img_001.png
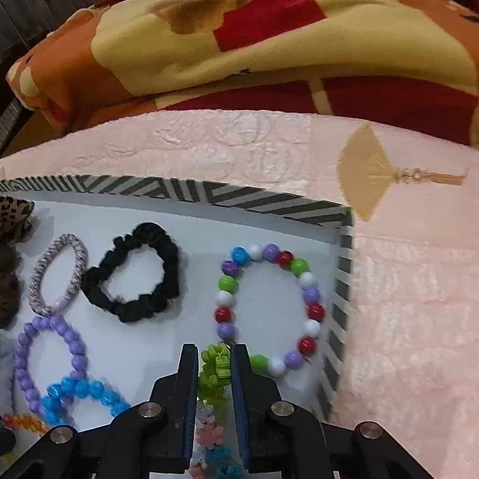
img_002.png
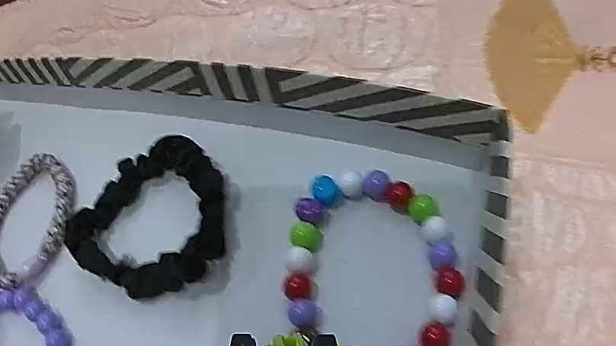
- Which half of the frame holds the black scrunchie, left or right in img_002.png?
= left
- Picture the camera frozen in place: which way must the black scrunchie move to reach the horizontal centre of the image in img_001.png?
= right
